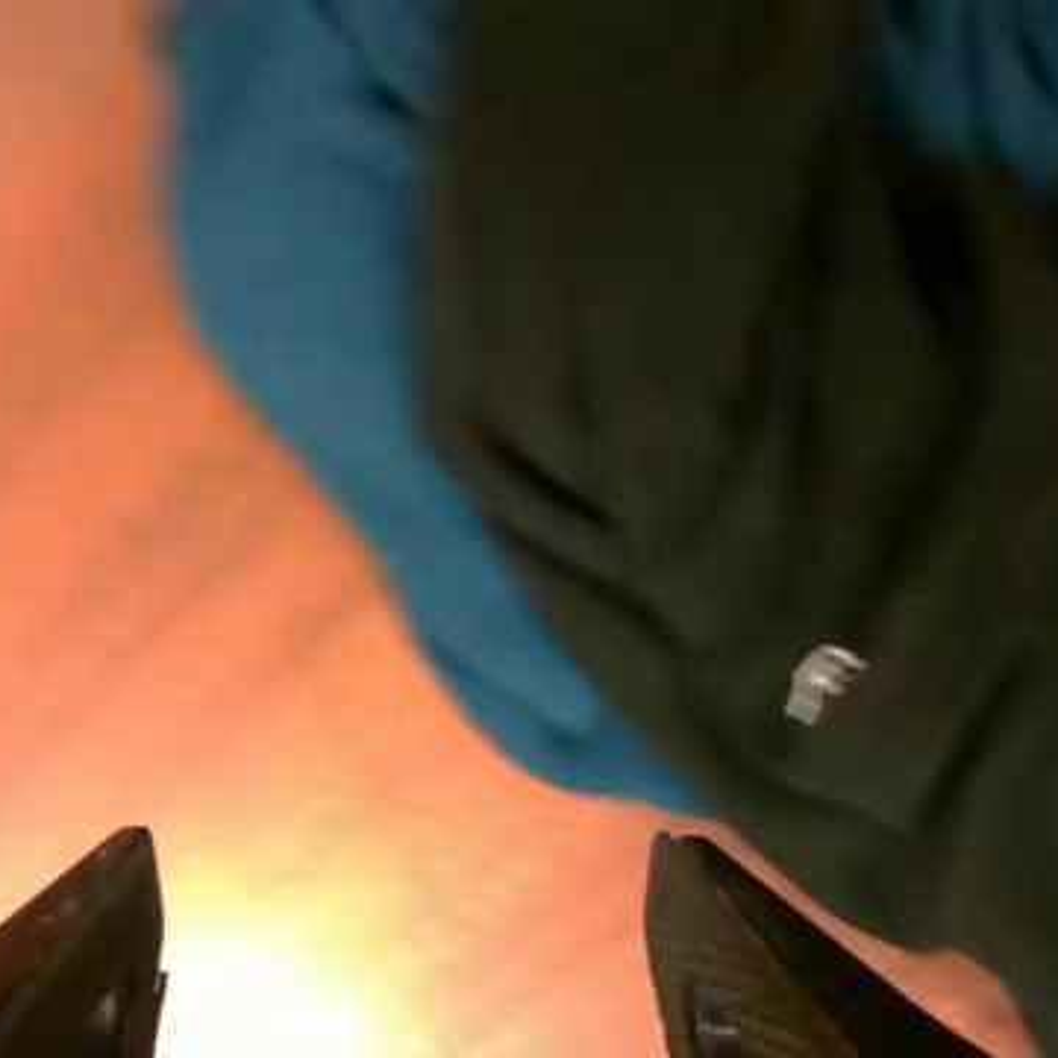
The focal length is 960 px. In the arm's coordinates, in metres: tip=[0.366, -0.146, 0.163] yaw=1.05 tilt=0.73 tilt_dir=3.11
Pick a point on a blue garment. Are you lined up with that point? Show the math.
Blue garment: at (307, 74)
Where the gripper would land if lowered vertically: (679, 785)
Error right in the image ≈ -0.120 m
Error up in the image ≈ 0.243 m
Image right, in the arm's axes = (cos(yaw), sin(yaw)) = (cos(1.05), sin(1.05)) = (0.498, 0.867)
Image up, in the arm's axes = (-sin(yaw), cos(yaw)) = (-0.867, 0.498)
Move = error right · image right + error up · image up = -0.120 · (0.498, 0.867) + 0.243 · (-0.867, 0.498) = (-0.270, 0.017) m
Target = tip + move = (0.366, -0.146) + (-0.270, 0.017) = (0.096, -0.129) m
Distance to move = √((-0.270)² + 0.017²) = 0.271 m
Lined up (within 0.02 m)? 0.271 ≥ 0.02, so no
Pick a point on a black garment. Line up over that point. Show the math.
Black garment: at (900, 415)
Where the gripper would land if lowered vertically: (679, 785)
Error right in the image ≈ 0.055 m
Error up in the image ≈ 0.080 m
Image right, in the arm's axes = (cos(yaw), sin(yaw)) = (cos(1.05), sin(1.05)) = (0.498, 0.867)
Image up, in the arm's axes = (-sin(yaw), cos(yaw)) = (-0.867, 0.498)
Move = error right · image right + error up · image up = 0.055 · (0.498, 0.867) + 0.080 · (-0.867, 0.498) = (-0.042, 0.088) m
Target = tip + move = (0.366, -0.146) + (-0.042, 0.088) = (0.324, -0.058) m
Distance to move = √((-0.042)² + 0.088²) = 0.098 m
Lined up already (within 0.02 m)? 0.098 ≥ 0.02, so no
